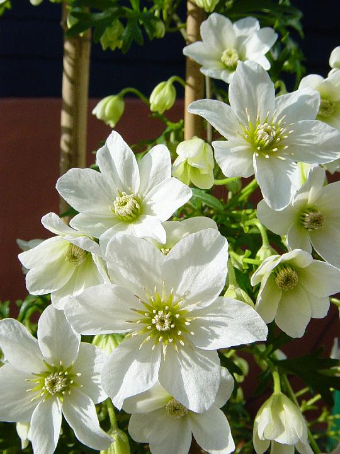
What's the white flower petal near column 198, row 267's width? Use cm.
2
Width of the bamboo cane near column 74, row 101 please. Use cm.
1
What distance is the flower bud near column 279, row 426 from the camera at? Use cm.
24
